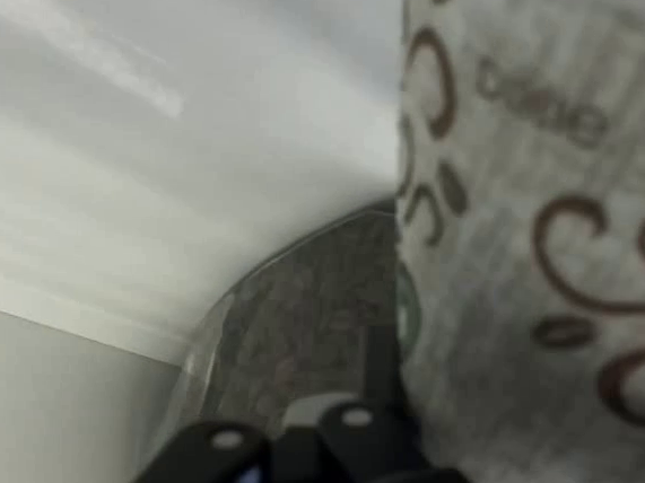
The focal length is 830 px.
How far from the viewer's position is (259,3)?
21.0cm

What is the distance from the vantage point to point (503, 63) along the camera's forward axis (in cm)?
8.3

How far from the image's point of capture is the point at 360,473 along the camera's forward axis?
0.347 ft

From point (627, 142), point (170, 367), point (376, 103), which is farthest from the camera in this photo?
point (170, 367)

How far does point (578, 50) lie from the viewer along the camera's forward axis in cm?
7.7

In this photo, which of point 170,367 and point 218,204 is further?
point 170,367

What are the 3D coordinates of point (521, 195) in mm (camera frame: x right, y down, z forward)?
(22, -5, 90)

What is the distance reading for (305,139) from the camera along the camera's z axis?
255 millimetres

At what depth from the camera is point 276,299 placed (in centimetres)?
29.1

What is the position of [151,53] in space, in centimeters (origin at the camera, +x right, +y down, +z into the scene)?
(-4.5, -4.9, 22.5)

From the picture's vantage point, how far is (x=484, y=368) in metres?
0.109

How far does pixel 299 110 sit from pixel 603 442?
157 mm

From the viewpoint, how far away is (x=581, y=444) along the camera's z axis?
0.109 metres

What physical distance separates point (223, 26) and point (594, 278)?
0.150 m

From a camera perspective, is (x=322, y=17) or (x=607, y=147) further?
(x=322, y=17)

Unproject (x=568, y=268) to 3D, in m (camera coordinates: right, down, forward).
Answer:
(0.028, 0.003, 0.092)

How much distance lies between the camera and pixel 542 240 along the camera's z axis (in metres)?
0.092

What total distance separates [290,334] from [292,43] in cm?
9.6

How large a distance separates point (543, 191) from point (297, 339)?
0.185 m

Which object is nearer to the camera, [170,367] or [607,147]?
[607,147]

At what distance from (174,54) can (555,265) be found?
0.157m

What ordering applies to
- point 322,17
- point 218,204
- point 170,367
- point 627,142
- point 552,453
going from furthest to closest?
point 170,367 > point 218,204 > point 322,17 > point 552,453 > point 627,142
